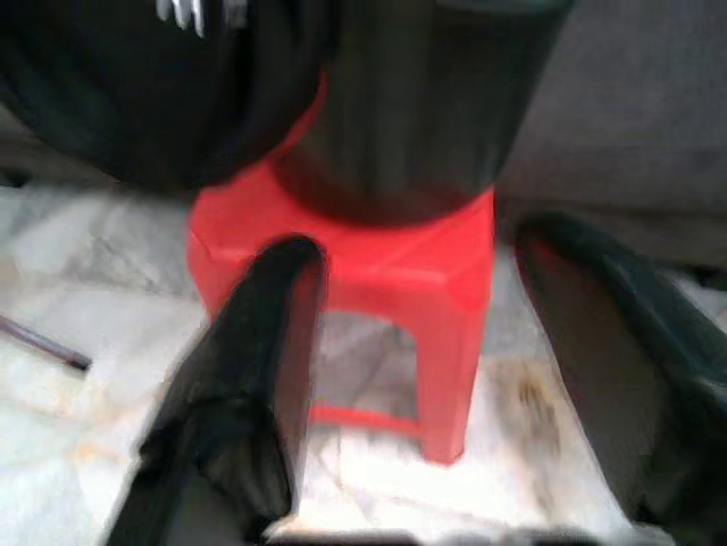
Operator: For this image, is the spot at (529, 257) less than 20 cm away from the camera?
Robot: yes
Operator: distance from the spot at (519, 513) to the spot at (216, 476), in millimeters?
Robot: Approximately 719 mm.
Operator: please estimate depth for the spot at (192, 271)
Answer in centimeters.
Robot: Roughly 42.7 cm.
